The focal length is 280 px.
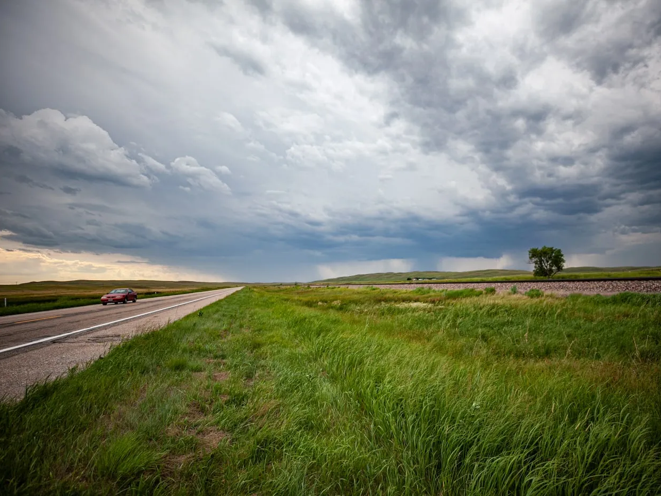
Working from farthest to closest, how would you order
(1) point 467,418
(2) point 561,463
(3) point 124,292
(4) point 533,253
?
1. (4) point 533,253
2. (3) point 124,292
3. (1) point 467,418
4. (2) point 561,463

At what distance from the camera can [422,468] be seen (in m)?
2.50

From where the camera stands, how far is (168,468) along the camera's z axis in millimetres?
2714

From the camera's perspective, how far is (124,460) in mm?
2655

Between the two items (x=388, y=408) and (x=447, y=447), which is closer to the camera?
(x=447, y=447)

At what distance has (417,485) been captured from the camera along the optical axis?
7.60 feet

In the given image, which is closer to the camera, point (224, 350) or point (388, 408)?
point (388, 408)

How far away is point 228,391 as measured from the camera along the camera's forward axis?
4.43 metres

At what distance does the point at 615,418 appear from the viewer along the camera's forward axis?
3232 millimetres

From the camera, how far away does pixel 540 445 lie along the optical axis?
8.55 ft

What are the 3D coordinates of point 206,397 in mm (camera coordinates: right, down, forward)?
(-1787, 2197, 4218)

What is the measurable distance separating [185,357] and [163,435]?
3307 millimetres

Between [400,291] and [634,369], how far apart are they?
26310 mm

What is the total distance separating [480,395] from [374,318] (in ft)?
30.1

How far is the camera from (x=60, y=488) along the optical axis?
225 centimetres

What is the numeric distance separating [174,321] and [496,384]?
12.8 m

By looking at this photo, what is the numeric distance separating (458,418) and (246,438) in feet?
7.67

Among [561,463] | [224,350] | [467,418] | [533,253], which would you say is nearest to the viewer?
[561,463]

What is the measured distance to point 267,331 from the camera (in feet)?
32.1

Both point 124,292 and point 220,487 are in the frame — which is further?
point 124,292

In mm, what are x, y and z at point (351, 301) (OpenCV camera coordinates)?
(1835, 4590, 23691)

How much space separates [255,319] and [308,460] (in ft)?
35.8

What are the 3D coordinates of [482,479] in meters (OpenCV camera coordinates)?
(1.30, 2.00, 2.36)
